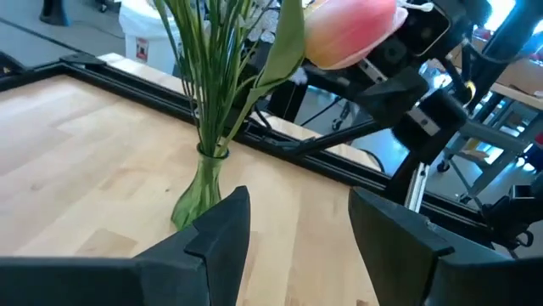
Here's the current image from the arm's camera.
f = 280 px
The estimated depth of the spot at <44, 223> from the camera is 30.5 cm.
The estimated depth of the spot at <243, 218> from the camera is 8.9 cm.
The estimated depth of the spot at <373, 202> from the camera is 8.8 cm.
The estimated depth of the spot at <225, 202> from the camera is 9.0 cm.
